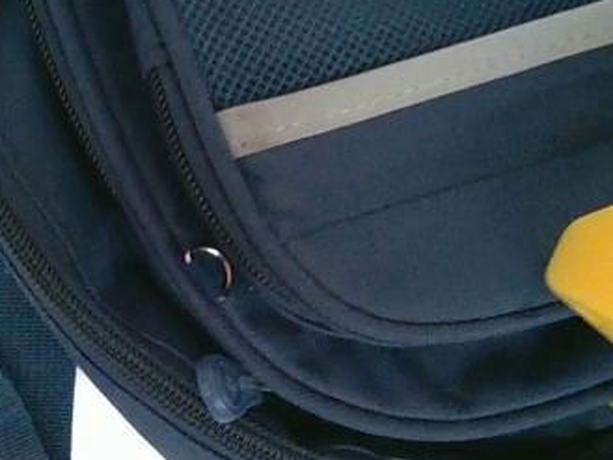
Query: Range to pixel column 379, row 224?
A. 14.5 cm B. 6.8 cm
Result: A
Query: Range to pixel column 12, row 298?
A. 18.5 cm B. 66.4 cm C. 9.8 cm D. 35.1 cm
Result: A
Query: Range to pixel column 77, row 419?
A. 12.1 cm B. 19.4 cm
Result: B
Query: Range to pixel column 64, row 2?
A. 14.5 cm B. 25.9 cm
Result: A
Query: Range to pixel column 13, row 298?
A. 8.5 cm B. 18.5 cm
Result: B
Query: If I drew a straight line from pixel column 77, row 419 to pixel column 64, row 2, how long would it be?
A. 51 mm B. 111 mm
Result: B
